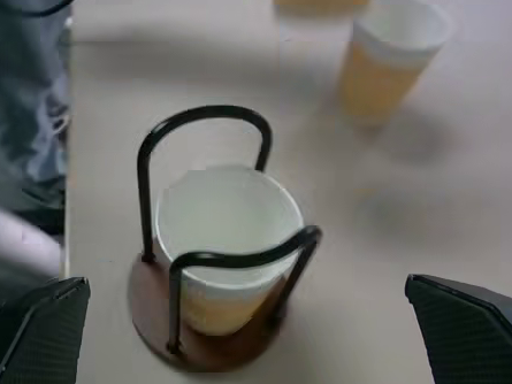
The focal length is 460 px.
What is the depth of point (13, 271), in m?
0.487
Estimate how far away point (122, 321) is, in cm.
29.8
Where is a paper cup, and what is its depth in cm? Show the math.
Location: (402, 31)
Edge pixels: (353, 31), (417, 78)
Size in the image = √((417 - 353)² + (78 - 31)²) = 79 px
Physical size ≈ 6.3 cm
Depth = focal length · physical size / size in the image = 460 · 6.3 / 79 = 36.7 cm
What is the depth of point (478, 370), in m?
0.077
